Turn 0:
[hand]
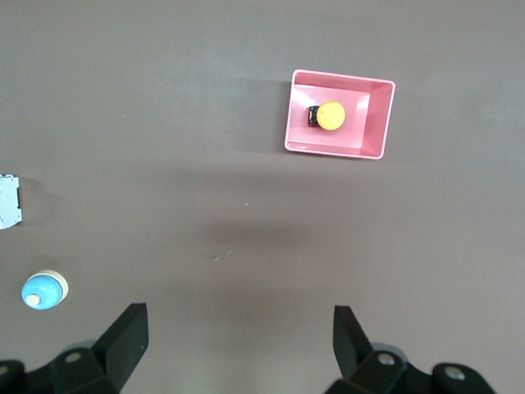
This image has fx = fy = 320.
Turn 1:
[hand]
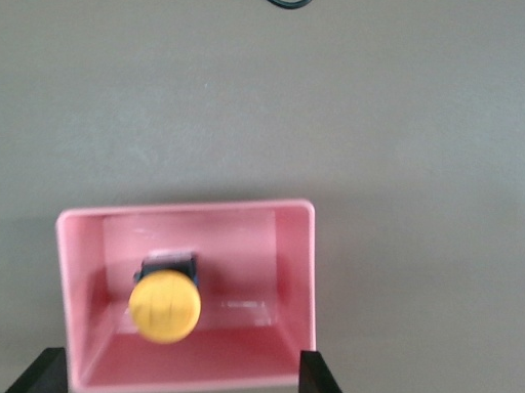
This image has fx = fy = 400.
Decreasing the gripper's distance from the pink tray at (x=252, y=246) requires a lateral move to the right.
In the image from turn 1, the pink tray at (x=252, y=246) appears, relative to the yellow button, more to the right.
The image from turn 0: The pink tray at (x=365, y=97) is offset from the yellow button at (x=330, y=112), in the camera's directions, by 0.071 m to the right, 0.044 m up and 0.076 m forward.
